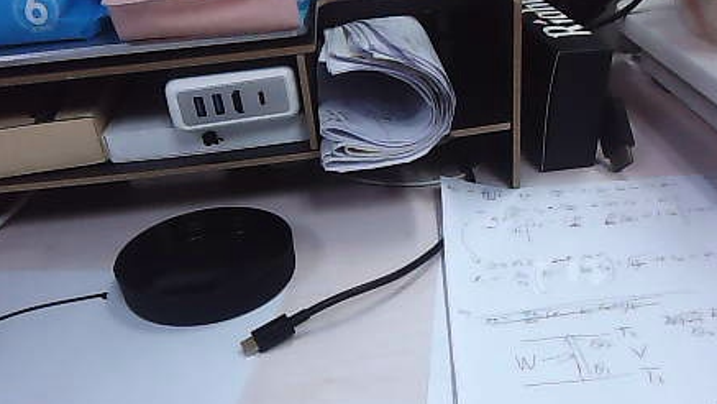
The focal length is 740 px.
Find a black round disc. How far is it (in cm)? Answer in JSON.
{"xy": [202, 263], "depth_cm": 43.1}
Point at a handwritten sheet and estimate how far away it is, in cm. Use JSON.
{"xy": [642, 385], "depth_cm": 31.4}
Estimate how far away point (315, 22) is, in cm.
46.4
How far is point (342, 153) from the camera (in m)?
0.432
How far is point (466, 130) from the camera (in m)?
0.456
